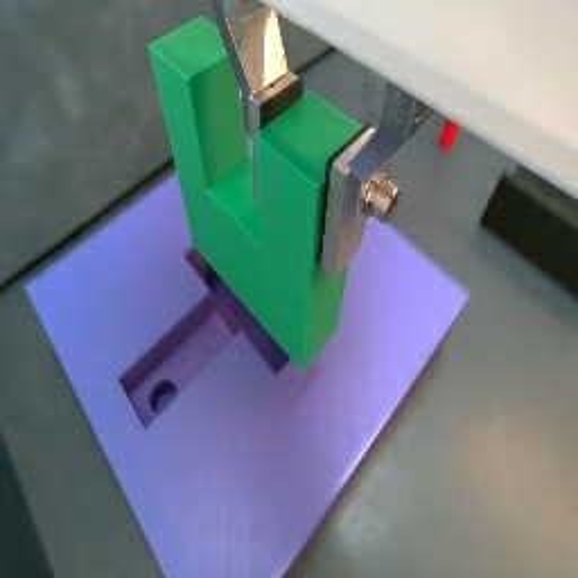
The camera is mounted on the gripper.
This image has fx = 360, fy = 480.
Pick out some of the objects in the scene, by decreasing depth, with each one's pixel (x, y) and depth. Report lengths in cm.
small red object: [450, 132]; 39.2 cm
black rectangular block: [538, 220]; 30.8 cm
purple square board: [238, 473]; 19.9 cm

